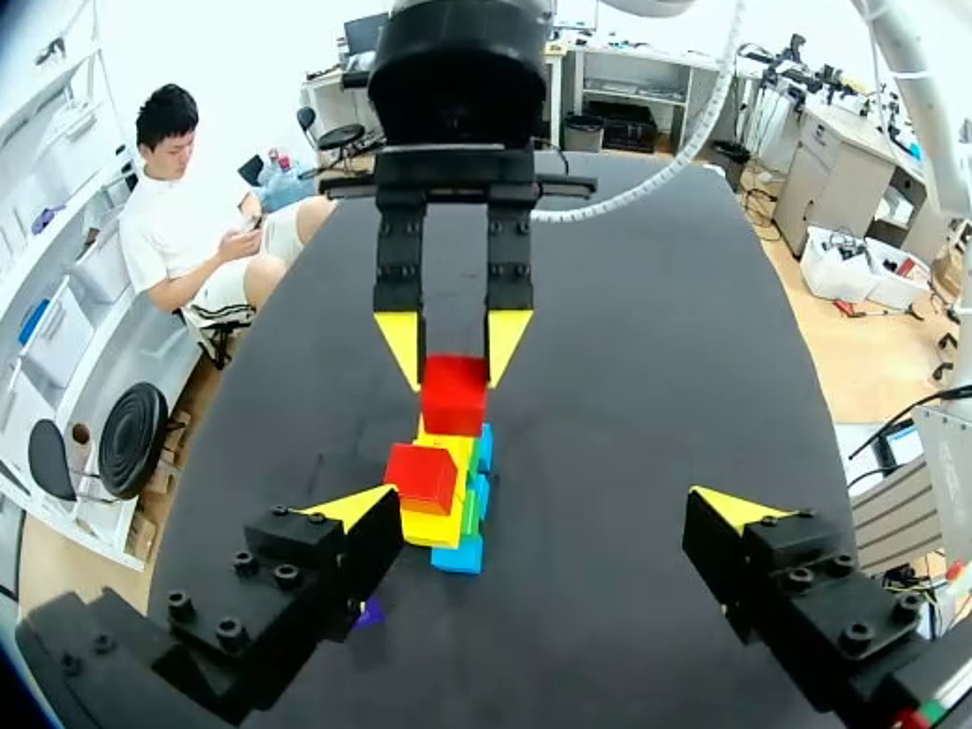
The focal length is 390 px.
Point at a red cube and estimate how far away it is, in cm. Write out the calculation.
Pixel: (455, 378)
Edges: (452, 434), (455, 355)
Apparent span = sqrt((455 - 452)^2 + (434 - 355)^2) = 79 px
Physical span ≈ 3.9 cm
Depth = focal length * physical span / apparent span = 390 * 3.9 / 79 = 19.3 cm
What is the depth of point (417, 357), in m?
0.178
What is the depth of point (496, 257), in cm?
18.1
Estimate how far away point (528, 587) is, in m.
0.249
